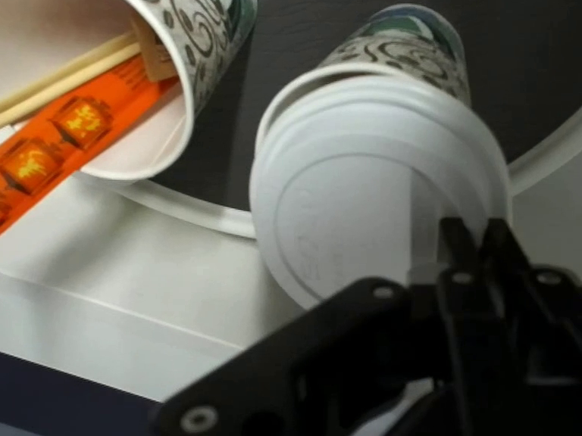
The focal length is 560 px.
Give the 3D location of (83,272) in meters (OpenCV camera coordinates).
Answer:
(-0.128, 0.034, 0.373)

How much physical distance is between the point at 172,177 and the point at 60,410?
0.877 feet

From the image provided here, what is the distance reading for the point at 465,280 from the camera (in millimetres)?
123

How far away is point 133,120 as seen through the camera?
0.254 metres

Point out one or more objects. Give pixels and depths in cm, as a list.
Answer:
- cup [413, 49]: 20.7 cm
- lid [351, 203]: 17.6 cm
- orange packet [26, 169]: 23.2 cm

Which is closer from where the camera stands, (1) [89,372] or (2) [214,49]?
(2) [214,49]

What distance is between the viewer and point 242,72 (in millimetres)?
325

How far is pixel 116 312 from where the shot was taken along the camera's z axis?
363 mm

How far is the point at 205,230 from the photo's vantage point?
0.399 m

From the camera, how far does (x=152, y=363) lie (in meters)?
0.386

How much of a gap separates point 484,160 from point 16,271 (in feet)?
1.013

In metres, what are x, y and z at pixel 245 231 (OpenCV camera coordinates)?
(-0.030, 0.009, 0.386)

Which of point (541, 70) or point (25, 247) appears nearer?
point (541, 70)

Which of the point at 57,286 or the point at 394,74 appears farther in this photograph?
the point at 57,286

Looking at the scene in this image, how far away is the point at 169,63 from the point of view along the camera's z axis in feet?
0.814

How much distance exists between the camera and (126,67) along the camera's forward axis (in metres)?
0.254

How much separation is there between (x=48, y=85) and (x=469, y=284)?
0.630 feet

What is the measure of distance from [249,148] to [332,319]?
257mm
